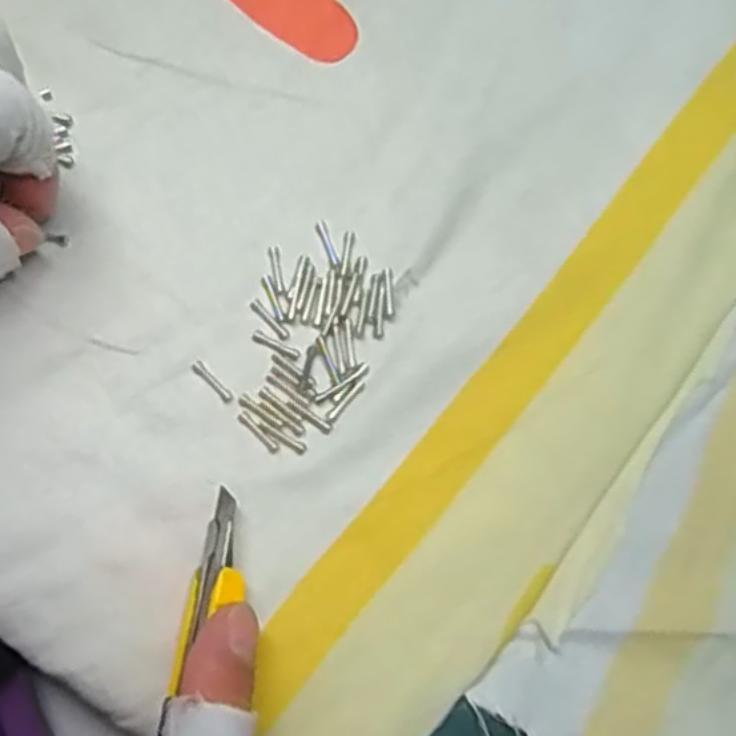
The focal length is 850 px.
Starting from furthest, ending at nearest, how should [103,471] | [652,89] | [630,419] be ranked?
[652,89] > [630,419] > [103,471]

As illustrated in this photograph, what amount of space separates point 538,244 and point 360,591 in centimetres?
11.6

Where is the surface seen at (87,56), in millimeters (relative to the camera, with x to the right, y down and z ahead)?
(-88, -98, 260)

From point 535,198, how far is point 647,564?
0.366 ft

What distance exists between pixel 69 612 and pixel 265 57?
0.178 meters

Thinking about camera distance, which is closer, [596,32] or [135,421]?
[135,421]

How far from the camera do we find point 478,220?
263 mm

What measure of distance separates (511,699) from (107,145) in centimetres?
19.7

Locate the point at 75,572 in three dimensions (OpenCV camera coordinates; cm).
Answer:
(-7.8, 5.5, 22.1)

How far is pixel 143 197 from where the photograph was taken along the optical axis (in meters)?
0.251

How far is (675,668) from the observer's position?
240mm

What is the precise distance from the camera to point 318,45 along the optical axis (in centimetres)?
27.3

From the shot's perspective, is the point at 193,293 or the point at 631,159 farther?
the point at 631,159

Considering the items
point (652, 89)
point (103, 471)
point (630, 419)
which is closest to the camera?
point (103, 471)

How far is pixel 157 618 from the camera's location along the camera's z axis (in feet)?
0.727

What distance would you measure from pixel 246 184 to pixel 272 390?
6.5 cm

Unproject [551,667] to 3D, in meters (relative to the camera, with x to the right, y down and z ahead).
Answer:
(0.049, 0.080, 0.235)

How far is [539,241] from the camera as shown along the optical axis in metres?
0.263

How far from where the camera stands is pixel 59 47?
259mm

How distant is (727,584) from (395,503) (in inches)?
3.69

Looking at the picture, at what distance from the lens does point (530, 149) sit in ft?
0.885

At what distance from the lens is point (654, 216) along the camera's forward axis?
269 millimetres
